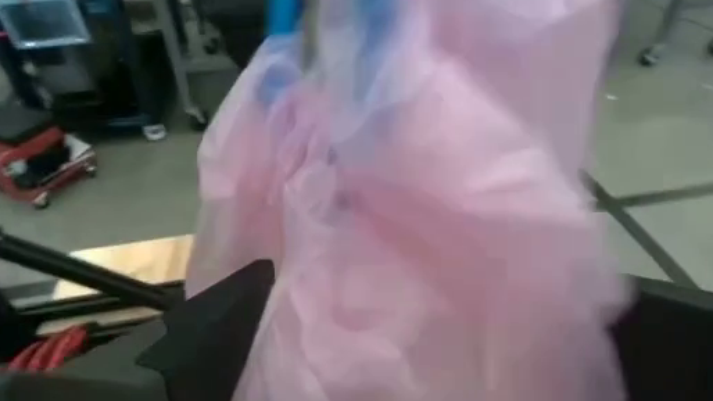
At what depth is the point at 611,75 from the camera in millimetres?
2893

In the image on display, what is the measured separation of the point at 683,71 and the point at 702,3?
1.476ft

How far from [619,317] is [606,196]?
2.201 metres

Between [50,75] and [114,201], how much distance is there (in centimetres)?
78.7

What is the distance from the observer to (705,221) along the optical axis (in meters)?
1.849

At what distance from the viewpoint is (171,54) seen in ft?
7.031

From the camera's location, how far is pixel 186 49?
2336 millimetres

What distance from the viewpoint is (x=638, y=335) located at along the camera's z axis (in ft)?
0.221

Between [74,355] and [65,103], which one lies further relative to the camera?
[65,103]

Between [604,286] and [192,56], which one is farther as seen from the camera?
[192,56]

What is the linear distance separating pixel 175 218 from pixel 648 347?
1996mm

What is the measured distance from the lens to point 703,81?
2.805 meters

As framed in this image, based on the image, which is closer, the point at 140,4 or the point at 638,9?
the point at 140,4

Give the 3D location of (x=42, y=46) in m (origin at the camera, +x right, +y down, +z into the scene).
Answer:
(-1.418, -0.695, 1.988)

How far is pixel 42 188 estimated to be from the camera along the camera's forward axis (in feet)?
6.352

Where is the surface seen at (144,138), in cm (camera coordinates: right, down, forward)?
(-112.1, -33.0, 235.4)

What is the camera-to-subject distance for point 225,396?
80 millimetres
